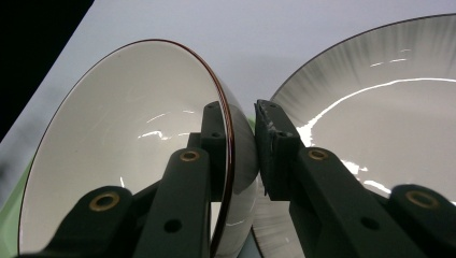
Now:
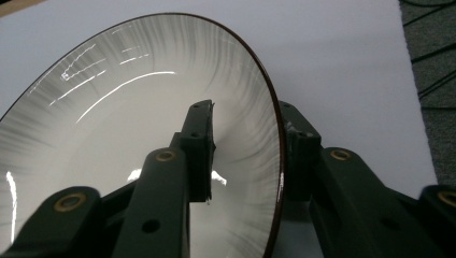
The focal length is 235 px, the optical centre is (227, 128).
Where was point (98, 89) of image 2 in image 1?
[360, 79]
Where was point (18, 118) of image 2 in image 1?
[285, 95]
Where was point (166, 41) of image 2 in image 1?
out of view
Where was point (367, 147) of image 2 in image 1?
out of view
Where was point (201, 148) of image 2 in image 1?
on the gripper
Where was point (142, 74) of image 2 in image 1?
[425, 74]
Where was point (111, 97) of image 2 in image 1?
[374, 90]
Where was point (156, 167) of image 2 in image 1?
on the gripper
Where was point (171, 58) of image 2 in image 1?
out of view
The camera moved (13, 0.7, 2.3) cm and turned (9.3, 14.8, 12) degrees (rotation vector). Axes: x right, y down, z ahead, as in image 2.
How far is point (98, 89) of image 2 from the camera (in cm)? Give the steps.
In image 1: (360, 79)
Lens distortion: small
Corrected for the turn = (360, 79) rotated by (-9.3, -14.8, -12) degrees = (279, 103)
Disparity in x = 279 - 98 = 181 px
Pixels from centre = 279 - 227 = 52 px
Depth = (focal length * move right - pixels from centre * move ahead) / disparity = (235 * 13 - 52 * 2.3) / 181 = (3055 - 119.6) / 181 = 2935.4 / 181 = 16.2 cm
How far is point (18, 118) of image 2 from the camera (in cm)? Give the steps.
In image 1: (285, 95)
Lens distortion: small
Corrected for the turn = (285, 95) rotated by (-9.3, -14.8, -12) degrees = (219, 129)
Disparity in x = 219 - 18 = 201 px
Pixels from centre = 219 - 227 = -8 px
Depth = (focal length * move right - pixels from centre * move ahead) / disparity = (235 * 13 - (-8) * 2.3) / 201 = (3055 - (-18.4)) / 201 = 3073.4 / 201 = 15.3 cm
